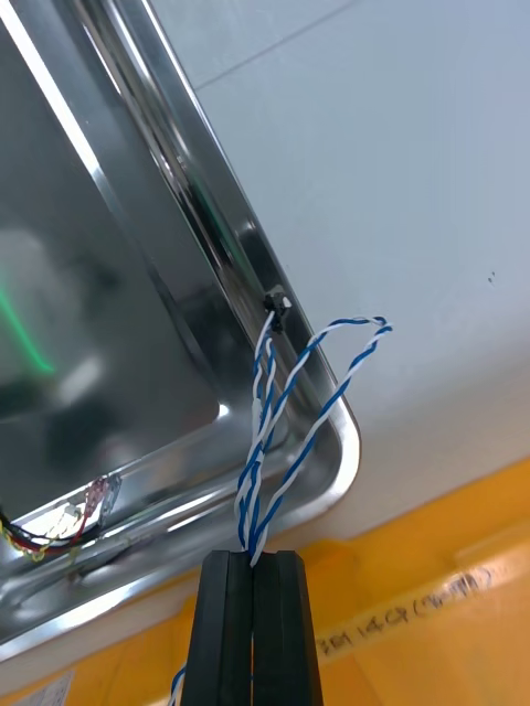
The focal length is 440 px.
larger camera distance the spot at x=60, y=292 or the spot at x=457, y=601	the spot at x=60, y=292
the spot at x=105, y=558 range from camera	23.3 cm
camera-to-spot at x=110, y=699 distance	21.1 cm
